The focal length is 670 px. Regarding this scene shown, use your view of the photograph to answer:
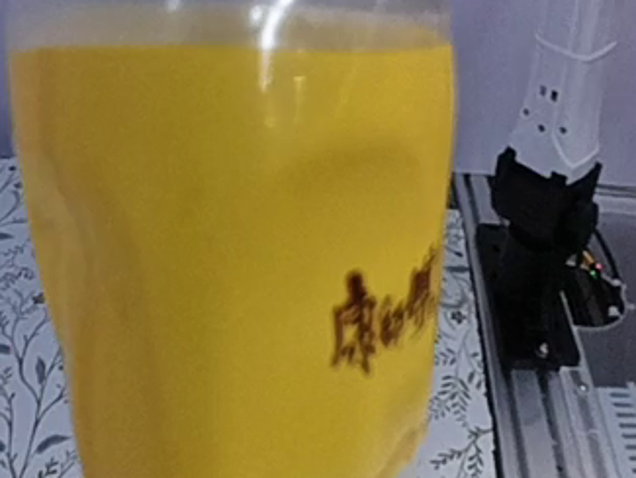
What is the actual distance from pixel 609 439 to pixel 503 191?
216mm

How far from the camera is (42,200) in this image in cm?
4.8

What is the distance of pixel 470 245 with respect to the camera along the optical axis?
2.190 ft

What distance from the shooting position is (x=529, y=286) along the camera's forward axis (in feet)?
1.881

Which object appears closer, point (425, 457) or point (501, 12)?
point (425, 457)

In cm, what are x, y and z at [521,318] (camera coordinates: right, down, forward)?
(17.8, 7.2, 56.8)

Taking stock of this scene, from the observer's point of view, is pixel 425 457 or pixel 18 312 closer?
pixel 425 457

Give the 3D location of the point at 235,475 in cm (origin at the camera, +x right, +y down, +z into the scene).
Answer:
(-0.6, 1.7, 4.7)

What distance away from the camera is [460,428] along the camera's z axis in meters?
0.477

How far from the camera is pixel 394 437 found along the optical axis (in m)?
0.056

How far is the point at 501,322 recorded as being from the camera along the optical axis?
1.851 ft

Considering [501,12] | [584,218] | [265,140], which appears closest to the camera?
[265,140]

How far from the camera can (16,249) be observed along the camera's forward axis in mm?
596

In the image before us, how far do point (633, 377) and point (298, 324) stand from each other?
22.06 inches

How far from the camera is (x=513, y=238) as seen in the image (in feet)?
1.840

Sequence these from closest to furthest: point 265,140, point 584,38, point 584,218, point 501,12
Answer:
point 265,140 → point 584,38 → point 584,218 → point 501,12

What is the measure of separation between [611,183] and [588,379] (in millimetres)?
339

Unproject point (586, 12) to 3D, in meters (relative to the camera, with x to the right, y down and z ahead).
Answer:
(0.185, -0.147, 0.410)

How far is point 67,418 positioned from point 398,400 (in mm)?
448

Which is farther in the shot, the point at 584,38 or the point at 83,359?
the point at 584,38

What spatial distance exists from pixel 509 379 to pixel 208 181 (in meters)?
0.517

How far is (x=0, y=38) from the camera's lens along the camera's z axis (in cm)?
71.5
